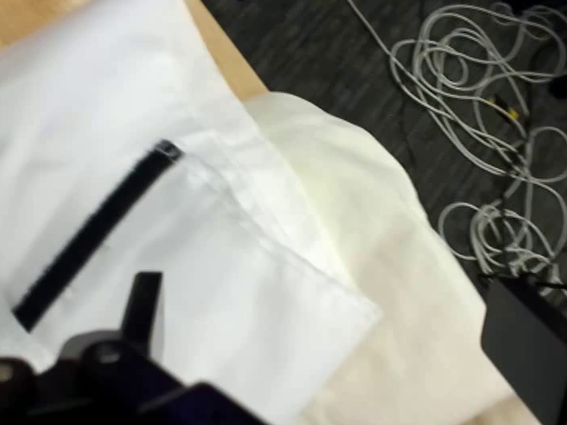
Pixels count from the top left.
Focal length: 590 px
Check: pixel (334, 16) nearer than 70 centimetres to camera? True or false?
False.
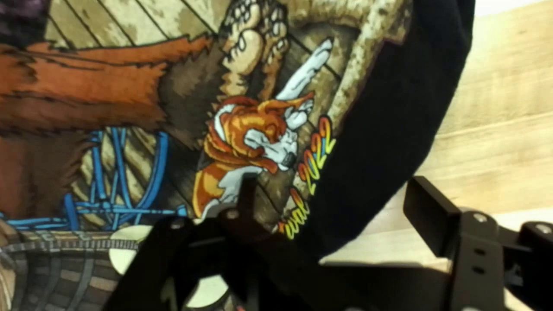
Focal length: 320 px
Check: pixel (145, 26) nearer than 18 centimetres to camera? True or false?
True.
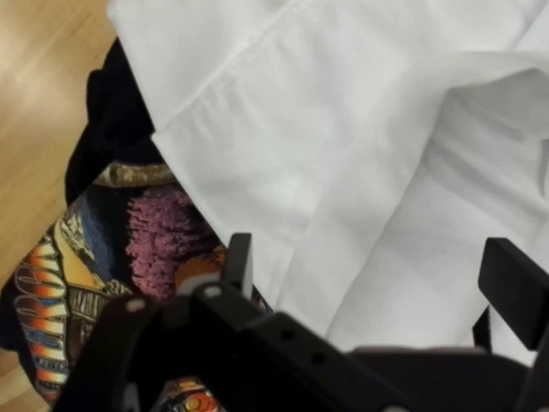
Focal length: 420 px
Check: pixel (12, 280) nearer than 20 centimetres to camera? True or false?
False.
